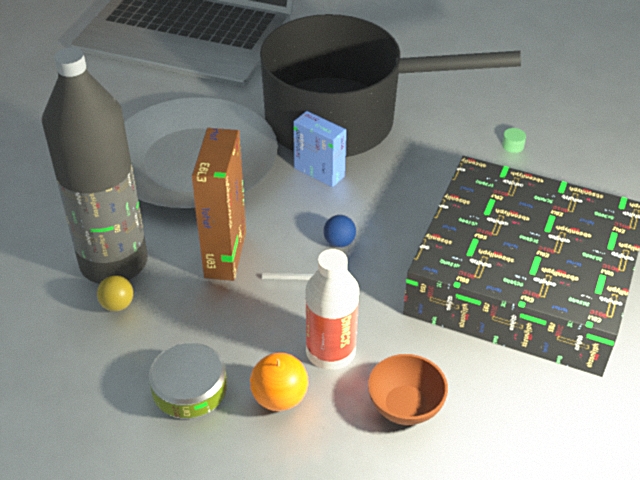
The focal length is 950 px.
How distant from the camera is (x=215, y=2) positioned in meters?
1.626

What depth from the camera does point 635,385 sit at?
1.080m

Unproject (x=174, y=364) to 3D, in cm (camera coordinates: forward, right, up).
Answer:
(105.4, -16.2, -13.9)

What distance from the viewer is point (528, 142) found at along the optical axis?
1.385 metres

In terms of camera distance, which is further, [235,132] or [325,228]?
[325,228]

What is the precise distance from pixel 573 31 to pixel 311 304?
0.828 metres

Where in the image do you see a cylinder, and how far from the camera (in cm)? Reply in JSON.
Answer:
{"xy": [514, 140], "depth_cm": 135.6}

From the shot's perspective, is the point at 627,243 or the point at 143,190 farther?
the point at 143,190

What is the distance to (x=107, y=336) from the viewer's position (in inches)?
44.31

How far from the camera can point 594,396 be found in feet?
3.508

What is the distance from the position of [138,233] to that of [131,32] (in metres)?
0.527

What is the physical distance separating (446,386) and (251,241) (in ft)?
1.132

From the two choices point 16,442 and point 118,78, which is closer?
point 16,442

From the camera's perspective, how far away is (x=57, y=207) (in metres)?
1.282

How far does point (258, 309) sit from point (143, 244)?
170 mm

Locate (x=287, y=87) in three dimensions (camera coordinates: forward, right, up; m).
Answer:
(1.288, -0.044, 0.208)

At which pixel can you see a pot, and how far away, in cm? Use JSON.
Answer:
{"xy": [344, 68], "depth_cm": 147.2}

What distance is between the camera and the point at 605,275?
1094mm

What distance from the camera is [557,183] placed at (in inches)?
47.44
